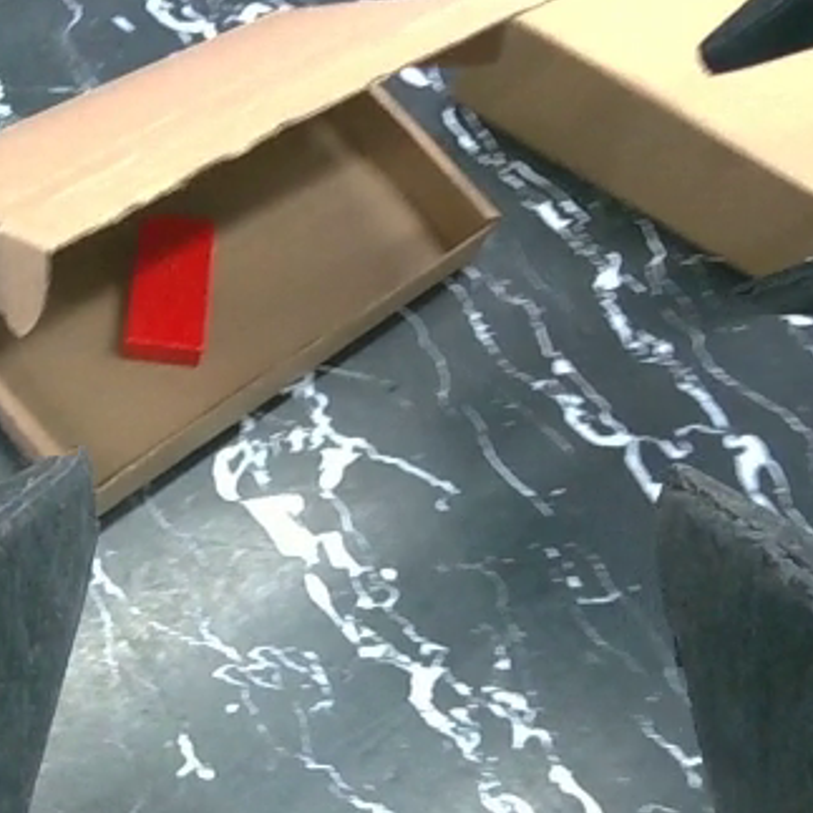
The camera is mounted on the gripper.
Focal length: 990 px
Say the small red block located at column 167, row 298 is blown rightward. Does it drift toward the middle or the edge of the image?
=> the middle
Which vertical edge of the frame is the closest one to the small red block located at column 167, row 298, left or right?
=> left
